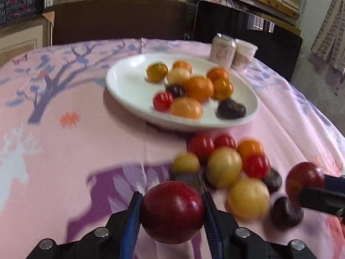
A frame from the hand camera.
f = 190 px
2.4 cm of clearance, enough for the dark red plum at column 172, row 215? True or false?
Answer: False.
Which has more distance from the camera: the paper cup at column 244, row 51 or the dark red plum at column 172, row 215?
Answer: The paper cup.
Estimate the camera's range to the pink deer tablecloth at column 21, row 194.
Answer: 14.5 cm.
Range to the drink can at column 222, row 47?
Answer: 41.5 cm.
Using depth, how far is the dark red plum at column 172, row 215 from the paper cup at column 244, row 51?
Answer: 49.9 cm.
